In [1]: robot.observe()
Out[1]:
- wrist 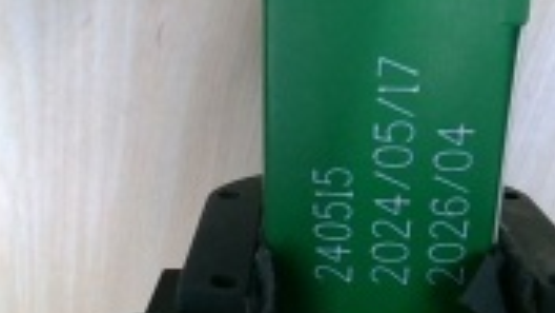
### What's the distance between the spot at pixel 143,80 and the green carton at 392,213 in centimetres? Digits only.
18.5

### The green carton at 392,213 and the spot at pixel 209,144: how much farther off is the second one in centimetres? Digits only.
17.3

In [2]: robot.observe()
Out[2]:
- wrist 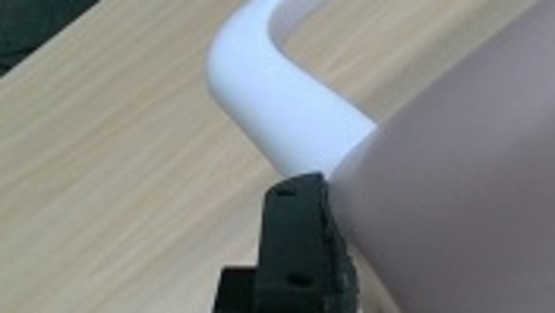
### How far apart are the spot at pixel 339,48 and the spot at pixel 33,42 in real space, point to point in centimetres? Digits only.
119.2

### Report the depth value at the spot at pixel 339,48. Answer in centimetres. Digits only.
40.0

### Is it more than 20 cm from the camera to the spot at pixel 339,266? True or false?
false

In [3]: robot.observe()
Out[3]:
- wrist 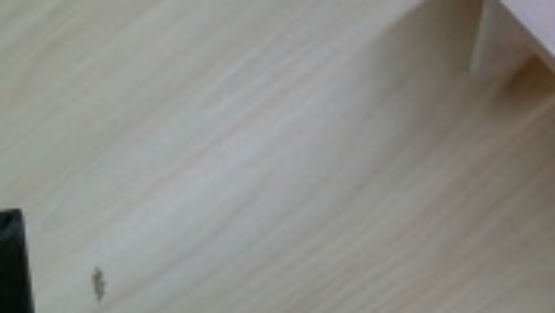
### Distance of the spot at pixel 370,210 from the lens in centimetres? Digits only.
31.6

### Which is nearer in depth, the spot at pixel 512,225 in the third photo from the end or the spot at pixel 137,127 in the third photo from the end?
spot at pixel 512,225 in the third photo from the end

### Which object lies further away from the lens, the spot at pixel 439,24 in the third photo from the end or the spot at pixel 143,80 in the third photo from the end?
spot at pixel 143,80 in the third photo from the end

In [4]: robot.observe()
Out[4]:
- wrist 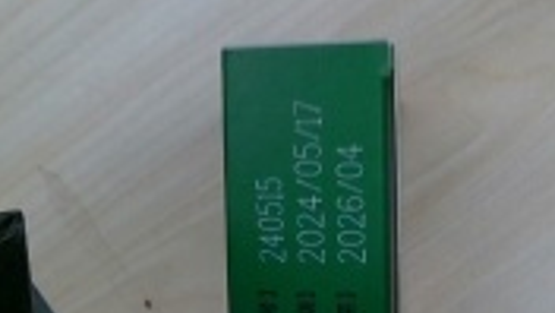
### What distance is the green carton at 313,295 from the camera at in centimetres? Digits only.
10.9

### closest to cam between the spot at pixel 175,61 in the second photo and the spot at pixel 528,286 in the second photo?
spot at pixel 528,286 in the second photo

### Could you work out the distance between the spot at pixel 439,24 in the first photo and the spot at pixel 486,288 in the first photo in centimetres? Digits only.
3.3

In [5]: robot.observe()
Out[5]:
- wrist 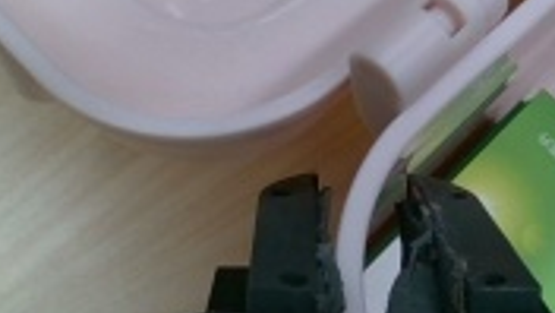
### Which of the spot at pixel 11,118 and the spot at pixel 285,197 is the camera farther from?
spot at pixel 11,118

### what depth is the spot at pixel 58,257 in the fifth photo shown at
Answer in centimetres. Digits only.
19.5

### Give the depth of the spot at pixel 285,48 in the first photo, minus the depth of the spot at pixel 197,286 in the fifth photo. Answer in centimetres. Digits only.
-11.2

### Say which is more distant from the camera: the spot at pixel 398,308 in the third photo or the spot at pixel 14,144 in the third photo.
spot at pixel 14,144 in the third photo

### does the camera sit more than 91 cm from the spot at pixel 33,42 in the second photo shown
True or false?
true

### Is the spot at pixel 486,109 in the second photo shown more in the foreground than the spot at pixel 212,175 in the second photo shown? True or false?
true

